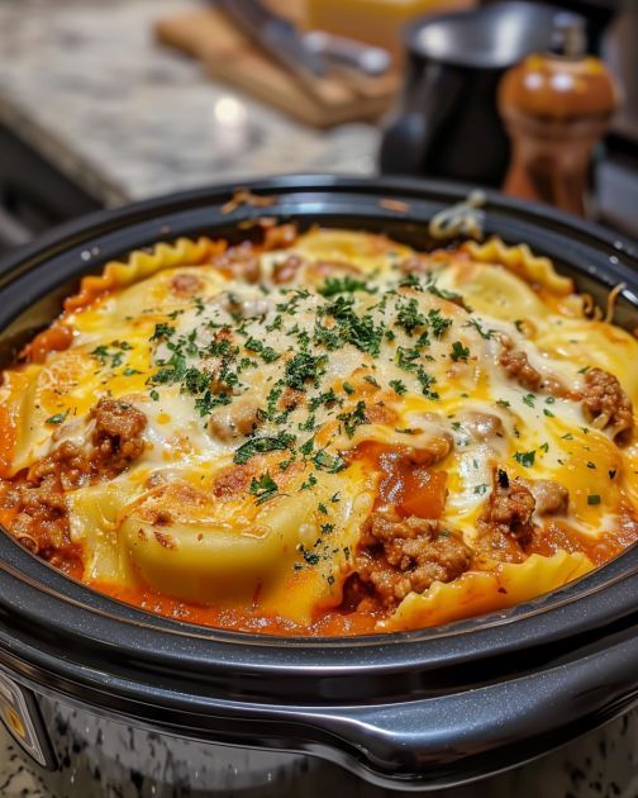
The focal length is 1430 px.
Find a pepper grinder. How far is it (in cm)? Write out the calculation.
Location: (557, 119)
Edge pixels: (544, 200), (570, 15)
Apparent size = √((570 − 544)² + (200 − 15)²) = 187 px
Physical size ≈ 11.1 cm
Distance from the camera = focal length × physical size / apparent size = 1430 × 11.1 / 187 = 84.9 cm
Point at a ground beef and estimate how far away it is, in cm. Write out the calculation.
Location: (408, 555)
Edge pixels: (356, 560), (470, 551)
Apparent size = √((470 − 356)² + (560 − 551)²) = 114 px
Physical size ≈ 4.2 cm
Distance from the camera = focal length × physical size / apparent size = 1430 × 4.2 / 114 = 52.7 cm
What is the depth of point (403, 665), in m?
0.451
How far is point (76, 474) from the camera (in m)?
0.571
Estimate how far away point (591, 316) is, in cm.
66.8
